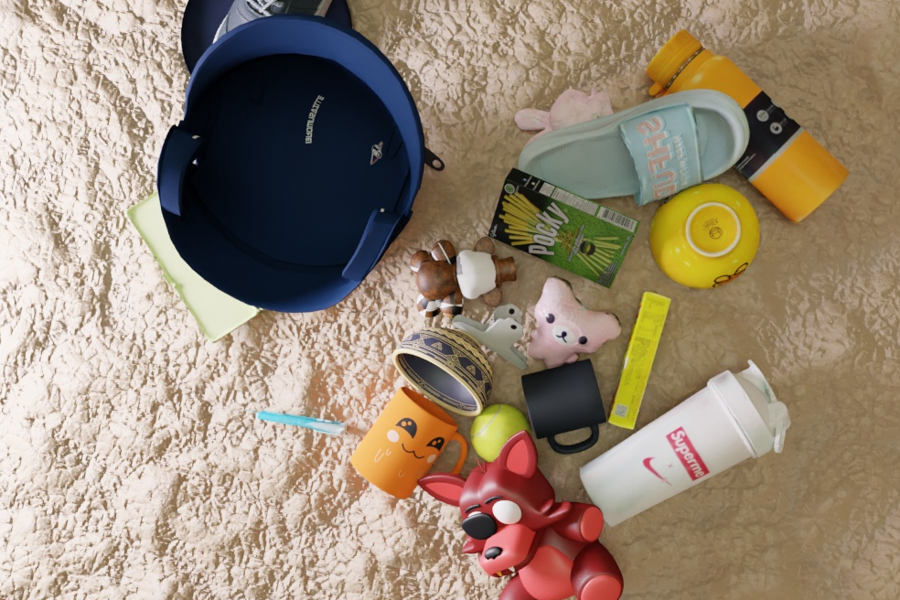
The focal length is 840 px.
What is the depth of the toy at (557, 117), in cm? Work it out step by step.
Edge pixels: (517, 125), (608, 95)
Real size across the view ~ 10.6 cm
Size in the image = sqrt((608 - 517)**2 + (125 - 95)**2) = 96 px
Distance from the camera = focal length * real size / size in the image = 840 * 10.6 / 96 = 92.8 cm
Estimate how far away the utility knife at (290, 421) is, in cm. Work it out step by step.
Edge pixels: (247, 411), (346, 427)
Real size across the view ~ 11.4 cm
Size in the image = sqrt((346 - 247)**2 + (427 - 411)**2) = 100 px
Distance from the camera = focal length * real size / size in the image = 840 * 11.4 / 100 = 95.8 cm
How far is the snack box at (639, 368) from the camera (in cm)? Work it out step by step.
Edge pixels: (658, 294), (619, 427)
Real size across the view ~ 15.2 cm
Size in the image = sqrt((658 - 619)**2 + (427 - 294)**2) = 139 px
Distance from the camera = focal length * real size / size in the image = 840 * 15.2 / 139 = 91.9 cm
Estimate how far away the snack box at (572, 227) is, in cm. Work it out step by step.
Edge pixels: (497, 200), (625, 255)
Real size across the view ~ 15.1 cm
Size in the image = sqrt((625 - 497)**2 + (255 - 200)**2) = 139 px
Distance from the camera = focal length * real size / size in the image = 840 * 15.1 / 139 = 91.3 cm
